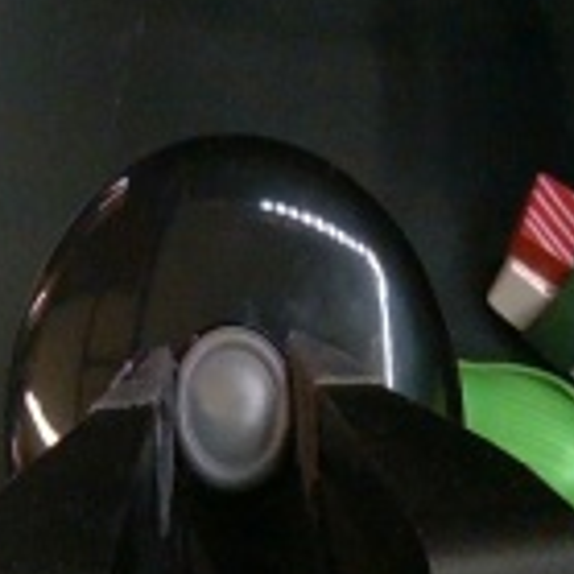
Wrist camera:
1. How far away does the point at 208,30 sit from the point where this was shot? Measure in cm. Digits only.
33.3
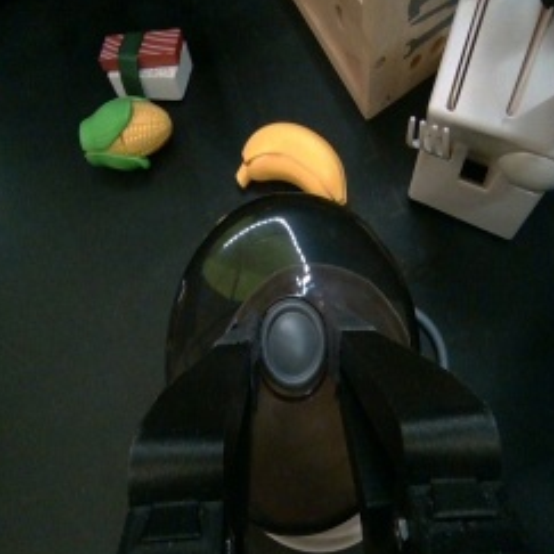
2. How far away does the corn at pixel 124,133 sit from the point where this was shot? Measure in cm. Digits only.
33.3
